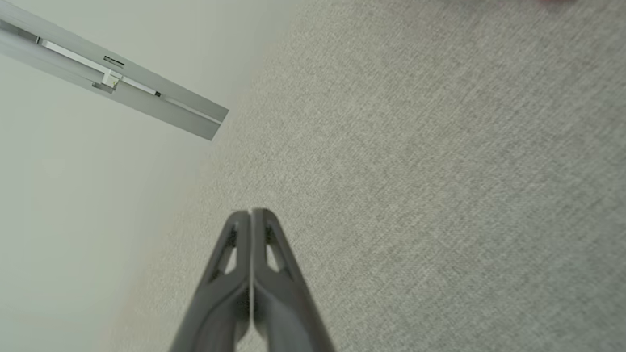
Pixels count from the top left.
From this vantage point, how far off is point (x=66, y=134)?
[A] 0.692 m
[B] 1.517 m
A
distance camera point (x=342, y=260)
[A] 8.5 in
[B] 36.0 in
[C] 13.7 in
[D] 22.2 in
A
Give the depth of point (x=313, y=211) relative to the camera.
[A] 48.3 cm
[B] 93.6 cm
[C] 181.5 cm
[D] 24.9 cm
D
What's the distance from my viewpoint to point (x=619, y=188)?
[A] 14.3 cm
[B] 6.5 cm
A
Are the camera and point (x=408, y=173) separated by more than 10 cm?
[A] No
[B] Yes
B
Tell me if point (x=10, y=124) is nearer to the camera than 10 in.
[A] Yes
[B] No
B
